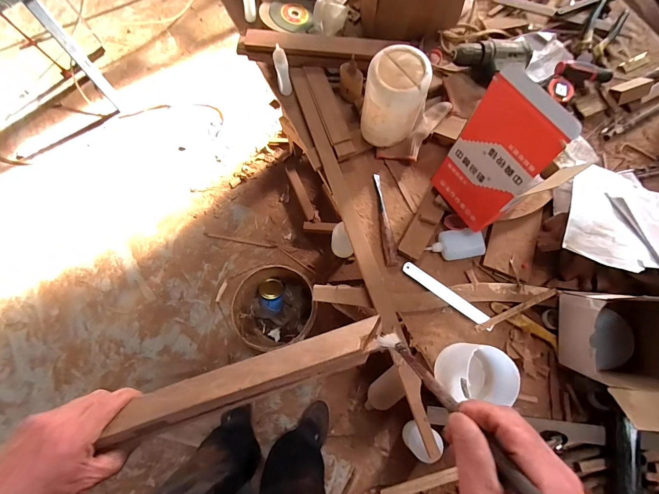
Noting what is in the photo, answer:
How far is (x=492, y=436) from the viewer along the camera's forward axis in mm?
222

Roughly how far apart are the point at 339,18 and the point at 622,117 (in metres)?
0.594

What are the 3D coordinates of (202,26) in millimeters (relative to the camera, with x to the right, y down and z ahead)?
(-624, -1083, 1605)

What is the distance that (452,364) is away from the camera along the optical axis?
455 millimetres

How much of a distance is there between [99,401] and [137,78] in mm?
1634

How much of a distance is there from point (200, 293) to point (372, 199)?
3.002 ft

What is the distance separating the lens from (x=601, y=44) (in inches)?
25.70

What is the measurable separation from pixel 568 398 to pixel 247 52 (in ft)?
2.700

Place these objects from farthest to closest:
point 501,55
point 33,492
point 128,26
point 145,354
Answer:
point 128,26 > point 145,354 > point 501,55 > point 33,492

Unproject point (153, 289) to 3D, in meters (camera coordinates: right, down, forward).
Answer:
(-0.676, 0.165, 1.254)

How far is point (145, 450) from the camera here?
1086 mm

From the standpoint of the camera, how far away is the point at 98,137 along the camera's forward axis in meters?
1.442

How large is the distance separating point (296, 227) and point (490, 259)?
2.826 ft

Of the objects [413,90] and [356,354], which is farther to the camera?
[413,90]

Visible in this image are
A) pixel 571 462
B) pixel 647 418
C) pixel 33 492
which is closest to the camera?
pixel 33 492

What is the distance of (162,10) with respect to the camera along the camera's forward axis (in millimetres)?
1590

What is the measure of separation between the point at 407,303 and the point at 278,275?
68.0 cm

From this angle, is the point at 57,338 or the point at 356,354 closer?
the point at 356,354

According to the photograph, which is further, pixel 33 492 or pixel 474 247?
pixel 474 247

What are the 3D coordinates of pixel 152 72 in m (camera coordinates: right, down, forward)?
(-0.820, -0.809, 1.515)

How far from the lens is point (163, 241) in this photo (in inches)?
51.71

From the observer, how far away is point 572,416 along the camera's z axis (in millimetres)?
506

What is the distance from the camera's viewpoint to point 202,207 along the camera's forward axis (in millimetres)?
1345
